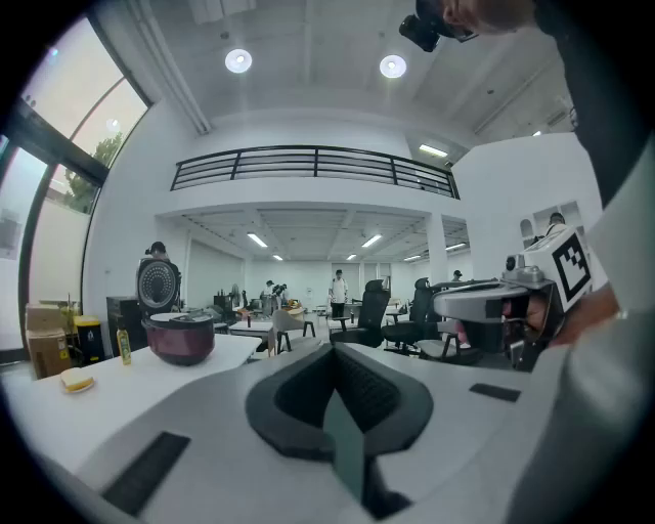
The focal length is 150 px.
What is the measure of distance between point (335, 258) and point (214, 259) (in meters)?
4.584

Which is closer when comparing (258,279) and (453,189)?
(453,189)

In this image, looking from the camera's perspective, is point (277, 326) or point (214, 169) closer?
point (277, 326)

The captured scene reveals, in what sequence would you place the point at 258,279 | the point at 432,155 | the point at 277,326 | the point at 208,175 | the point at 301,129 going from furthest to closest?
the point at 258,279
the point at 432,155
the point at 301,129
the point at 208,175
the point at 277,326

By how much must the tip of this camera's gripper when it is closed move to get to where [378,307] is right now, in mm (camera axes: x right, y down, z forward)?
(561, 452, 1685)

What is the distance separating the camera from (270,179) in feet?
7.148

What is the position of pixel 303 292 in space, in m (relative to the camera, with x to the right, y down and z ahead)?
(-1.222, 1.171, 6.729)

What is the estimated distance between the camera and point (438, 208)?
246.0 centimetres

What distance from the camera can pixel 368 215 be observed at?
3.208 m

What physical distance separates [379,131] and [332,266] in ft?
17.419

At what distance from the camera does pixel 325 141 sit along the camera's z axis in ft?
8.650

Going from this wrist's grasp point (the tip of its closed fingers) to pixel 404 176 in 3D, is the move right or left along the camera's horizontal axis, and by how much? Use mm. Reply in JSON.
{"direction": "right", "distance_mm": 1490}

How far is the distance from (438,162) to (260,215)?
217.41 inches

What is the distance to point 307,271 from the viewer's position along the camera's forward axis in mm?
6788

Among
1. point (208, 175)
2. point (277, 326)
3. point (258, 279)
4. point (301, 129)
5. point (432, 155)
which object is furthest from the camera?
point (258, 279)

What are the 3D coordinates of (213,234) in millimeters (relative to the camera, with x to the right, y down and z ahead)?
(-3482, -919, 3894)

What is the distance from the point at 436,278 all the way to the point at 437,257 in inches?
14.83

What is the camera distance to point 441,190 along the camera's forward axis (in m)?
2.898

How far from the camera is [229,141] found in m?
2.446

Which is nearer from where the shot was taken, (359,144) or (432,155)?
(359,144)

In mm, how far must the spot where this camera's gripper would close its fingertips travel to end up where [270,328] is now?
2342

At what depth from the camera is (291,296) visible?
6.680 metres

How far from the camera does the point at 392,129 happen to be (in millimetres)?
2889

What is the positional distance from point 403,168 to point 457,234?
296.4 cm

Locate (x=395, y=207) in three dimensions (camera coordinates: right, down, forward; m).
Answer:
(1.067, -0.972, 2.365)

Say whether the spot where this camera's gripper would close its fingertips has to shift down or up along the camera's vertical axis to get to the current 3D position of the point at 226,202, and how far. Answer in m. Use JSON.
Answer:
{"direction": "up", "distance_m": 1.074}

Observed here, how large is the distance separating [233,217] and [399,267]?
260.63 inches
